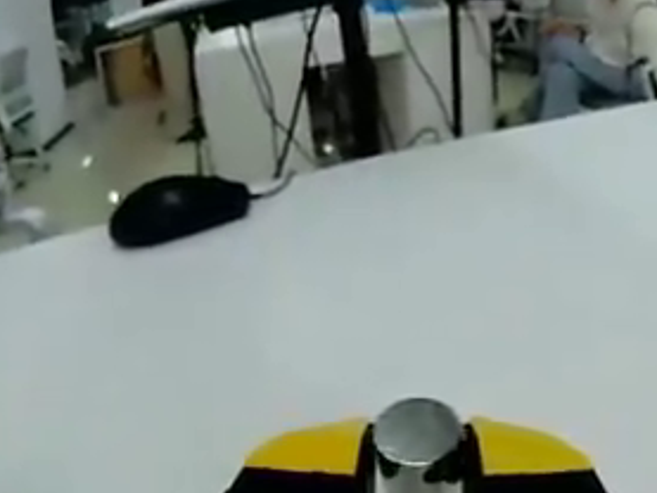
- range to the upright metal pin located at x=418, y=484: 10.7 cm
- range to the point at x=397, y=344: 22.4 cm
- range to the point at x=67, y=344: 25.5 cm
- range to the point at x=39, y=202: 268.6 cm
